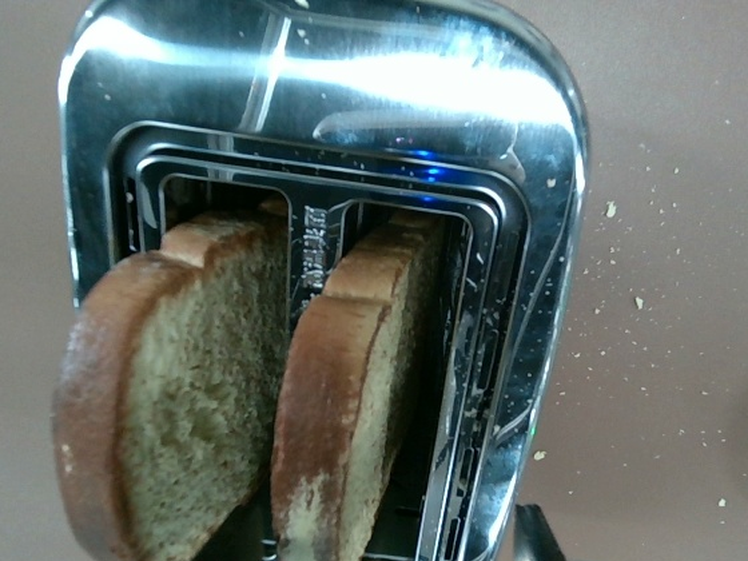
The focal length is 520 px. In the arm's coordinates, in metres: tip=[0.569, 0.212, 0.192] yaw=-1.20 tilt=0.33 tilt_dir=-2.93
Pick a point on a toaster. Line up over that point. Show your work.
Toaster: at (353, 110)
Spot straight below the gripper: (397, 461)
Error right in the image: about -0.006 m
Error up in the image: about 0.120 m
Image right, in the arm's axes = (cos(yaw), sin(yaw)) = (cos(-1.20), sin(-1.20)) = (0.362, -0.932)
Image up, in the arm's axes = (-sin(yaw), cos(yaw)) = (0.932, 0.362)
Move = error right * image right + error up * image up = -0.006 * (0.362, -0.932) + 0.120 * (0.932, 0.362) = (0.110, 0.049) m
New position = tip + move = (0.569, 0.212) + (0.110, 0.049) = (0.679, 0.261) m
Length of the move = sqrt(0.110^2 + 0.049^2) = 0.120 m
Lined up before moving (within 0.02 m)? 0.120 >= 0.02, so no
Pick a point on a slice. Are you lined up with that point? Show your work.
Slice: at (350, 393)
Spot straight below the gripper: (397, 461)
Error right in the image: about -0.003 m
Error up in the image: about 0.061 m
Image right, in the arm's axes = (cos(yaw), sin(yaw)) = (cos(-1.20), sin(-1.20)) = (0.362, -0.932)
Image up, in the arm's axes = (-sin(yaw), cos(yaw)) = (0.932, 0.362)
Move = error right * image right + error up * image up = -0.003 * (0.362, -0.932) + 0.061 * (0.932, 0.362) = (0.056, 0.025) m
New position = tip + move = (0.569, 0.212) + (0.056, 0.025) = (0.625, 0.237) m
Length of the move = sqrt(0.056^2 + 0.025^2) = 0.061 m
Lined up (within 0.02 m)? 0.061 >= 0.02, so no
